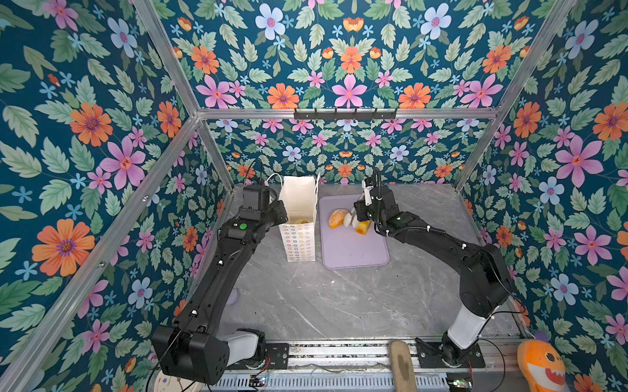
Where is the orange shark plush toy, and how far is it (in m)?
(542, 366), 0.663 m
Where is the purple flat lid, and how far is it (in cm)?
(234, 296), 86.2 cm
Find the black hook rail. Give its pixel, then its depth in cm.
(315, 115), 93.1 cm
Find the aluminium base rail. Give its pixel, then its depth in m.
(340, 366), 0.746 m
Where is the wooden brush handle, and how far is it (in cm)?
(404, 376), 69.1 cm
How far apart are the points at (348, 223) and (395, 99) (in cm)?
51.9
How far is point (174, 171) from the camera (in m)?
0.868
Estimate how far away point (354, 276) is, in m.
0.929
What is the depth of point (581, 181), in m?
0.655
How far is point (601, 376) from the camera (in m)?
0.620
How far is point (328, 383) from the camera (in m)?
0.718
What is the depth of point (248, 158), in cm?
114.5
